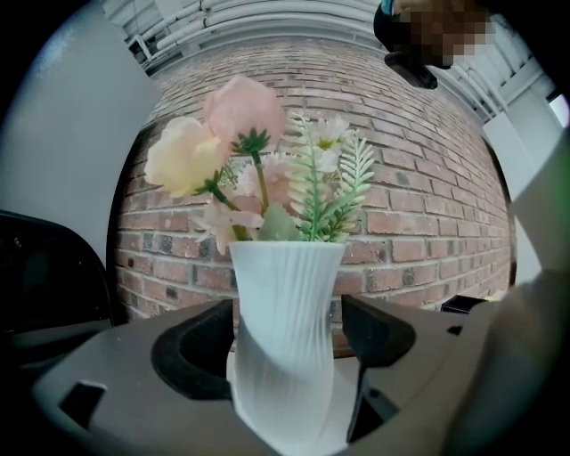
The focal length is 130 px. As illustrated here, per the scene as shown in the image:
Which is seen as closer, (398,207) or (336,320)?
(336,320)

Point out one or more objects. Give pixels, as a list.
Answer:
- ribbed white vase (286, 329)
- brick wall (427, 205)
- flowers (258, 168)

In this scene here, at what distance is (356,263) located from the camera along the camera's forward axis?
239 mm

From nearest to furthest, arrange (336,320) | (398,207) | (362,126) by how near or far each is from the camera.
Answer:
(336,320)
(398,207)
(362,126)

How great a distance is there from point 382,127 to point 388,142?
0.055m

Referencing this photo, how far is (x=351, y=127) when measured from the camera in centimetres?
28.0

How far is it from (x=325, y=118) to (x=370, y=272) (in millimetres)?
383

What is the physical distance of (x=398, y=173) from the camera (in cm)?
26.2

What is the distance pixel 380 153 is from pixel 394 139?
9.7cm

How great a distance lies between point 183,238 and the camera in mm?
254

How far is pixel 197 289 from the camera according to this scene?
0.783 ft

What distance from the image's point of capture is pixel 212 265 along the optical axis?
9.64 inches

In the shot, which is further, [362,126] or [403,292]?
[362,126]

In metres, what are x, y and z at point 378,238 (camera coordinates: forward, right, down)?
(0.244, 0.190, 0.019)

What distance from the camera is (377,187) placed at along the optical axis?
0.846 feet

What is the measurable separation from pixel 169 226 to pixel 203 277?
0.150m

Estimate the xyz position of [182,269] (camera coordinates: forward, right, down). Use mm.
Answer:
(244, -228, 89)

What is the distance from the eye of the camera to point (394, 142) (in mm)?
274
